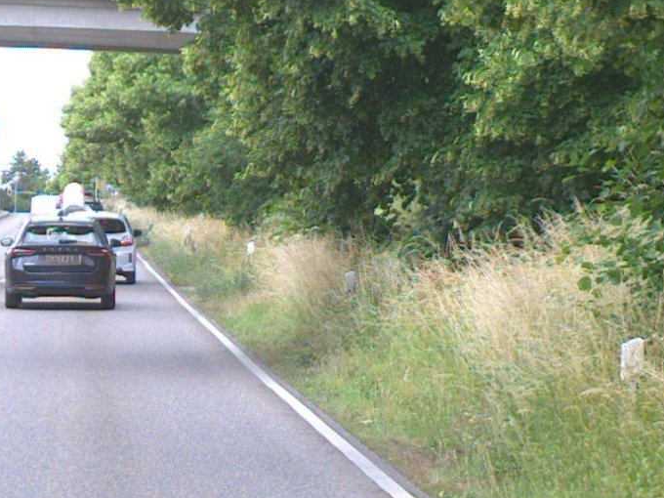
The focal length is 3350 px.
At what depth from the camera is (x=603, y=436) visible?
18.0 metres

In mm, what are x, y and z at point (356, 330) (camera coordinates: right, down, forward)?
(259, 828, 34457)

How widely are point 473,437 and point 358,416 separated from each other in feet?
8.87

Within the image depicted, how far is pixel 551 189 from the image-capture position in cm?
3245

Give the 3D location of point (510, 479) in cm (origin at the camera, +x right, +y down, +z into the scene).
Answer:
(106, 137, 2007)

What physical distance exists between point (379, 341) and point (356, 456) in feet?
38.8

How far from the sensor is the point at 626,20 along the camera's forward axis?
800 inches

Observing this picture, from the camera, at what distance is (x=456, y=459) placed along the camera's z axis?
21920 mm

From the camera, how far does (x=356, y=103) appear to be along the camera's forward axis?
34.3m

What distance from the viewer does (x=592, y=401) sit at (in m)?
18.2

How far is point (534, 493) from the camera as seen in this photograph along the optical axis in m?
18.9

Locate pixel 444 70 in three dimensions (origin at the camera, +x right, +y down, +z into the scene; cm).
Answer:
(114, -178, 3384)

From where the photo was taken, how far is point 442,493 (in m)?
19.4

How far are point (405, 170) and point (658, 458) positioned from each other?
69.2 ft

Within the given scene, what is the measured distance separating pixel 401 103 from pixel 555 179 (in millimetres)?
2906

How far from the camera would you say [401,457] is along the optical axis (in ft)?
73.5
